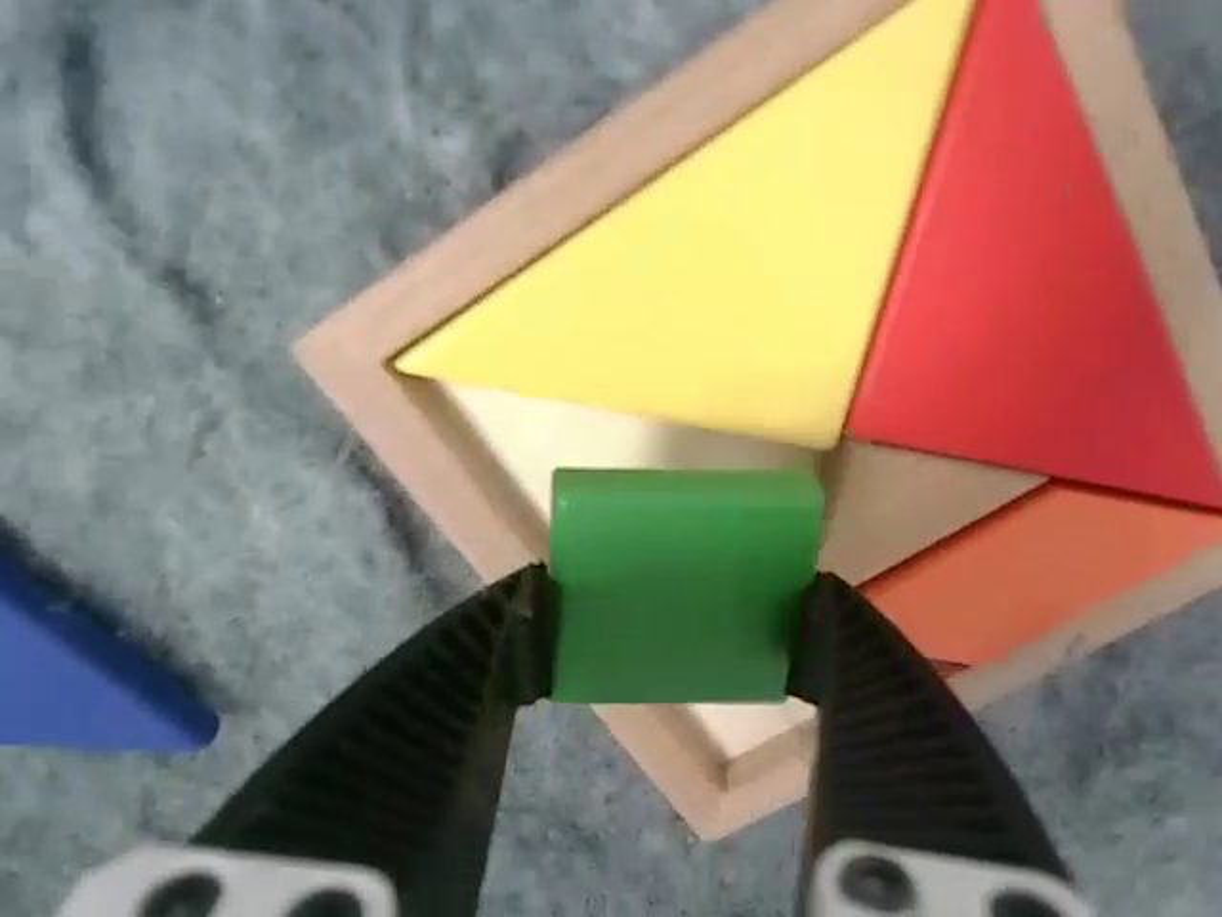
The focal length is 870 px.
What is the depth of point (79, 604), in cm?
15.4
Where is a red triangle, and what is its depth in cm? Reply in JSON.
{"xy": [1020, 354], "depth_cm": 13.3}
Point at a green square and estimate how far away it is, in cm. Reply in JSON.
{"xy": [680, 568], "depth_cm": 11.5}
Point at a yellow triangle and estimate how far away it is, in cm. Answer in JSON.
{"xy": [715, 304], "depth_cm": 12.9}
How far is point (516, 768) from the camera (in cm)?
17.2
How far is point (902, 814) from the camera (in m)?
0.082
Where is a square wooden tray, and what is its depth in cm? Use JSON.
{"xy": [728, 765], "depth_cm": 17.1}
